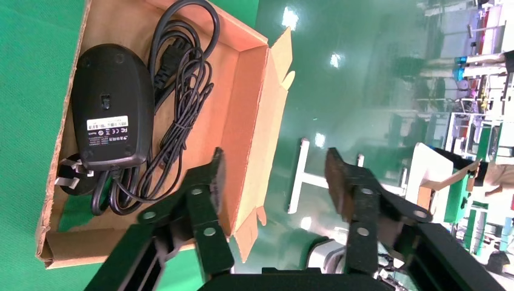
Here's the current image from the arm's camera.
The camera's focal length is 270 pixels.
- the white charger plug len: not found
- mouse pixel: <110, 114>
